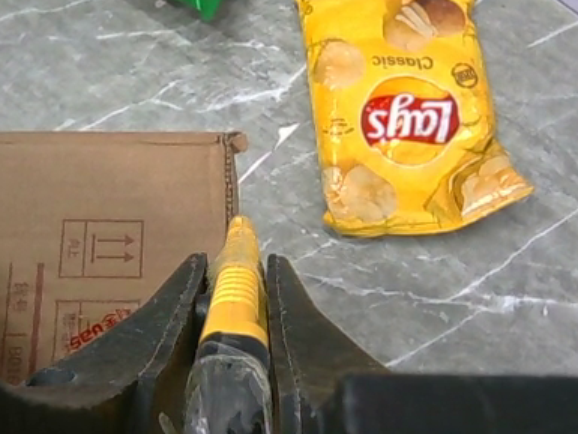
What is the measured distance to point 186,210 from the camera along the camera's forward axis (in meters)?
0.210

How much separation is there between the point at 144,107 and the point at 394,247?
0.248 m

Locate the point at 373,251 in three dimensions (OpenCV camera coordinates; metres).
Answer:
(0.069, 0.028, 0.495)

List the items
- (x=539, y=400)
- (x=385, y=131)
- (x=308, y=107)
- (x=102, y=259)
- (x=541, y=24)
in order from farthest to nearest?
(x=541, y=24) > (x=308, y=107) > (x=385, y=131) > (x=102, y=259) > (x=539, y=400)

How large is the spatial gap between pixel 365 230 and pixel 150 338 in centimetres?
39.5

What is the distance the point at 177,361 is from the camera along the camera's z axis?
88 millimetres

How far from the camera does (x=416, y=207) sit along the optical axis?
483 mm

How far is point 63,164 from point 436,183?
354mm

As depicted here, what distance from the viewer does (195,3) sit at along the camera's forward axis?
0.469 metres

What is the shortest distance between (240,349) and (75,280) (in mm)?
131

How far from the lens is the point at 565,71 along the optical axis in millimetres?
556

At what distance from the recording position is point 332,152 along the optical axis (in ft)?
1.582

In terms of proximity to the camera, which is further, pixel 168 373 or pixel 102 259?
pixel 102 259

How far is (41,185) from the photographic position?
208 mm

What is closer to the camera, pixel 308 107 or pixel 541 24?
pixel 308 107

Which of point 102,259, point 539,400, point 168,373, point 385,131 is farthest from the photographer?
point 385,131

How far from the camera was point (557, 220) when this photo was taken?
20.28 inches

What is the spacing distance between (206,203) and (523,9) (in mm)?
482

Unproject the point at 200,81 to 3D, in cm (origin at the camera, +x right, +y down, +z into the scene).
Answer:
(-8.0, -12.2, 52.6)

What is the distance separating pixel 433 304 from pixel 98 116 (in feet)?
1.072

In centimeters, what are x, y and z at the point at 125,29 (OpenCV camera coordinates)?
(-15.2, -17.5, 53.6)

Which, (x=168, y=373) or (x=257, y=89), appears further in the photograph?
(x=257, y=89)

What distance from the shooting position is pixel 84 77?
520 millimetres
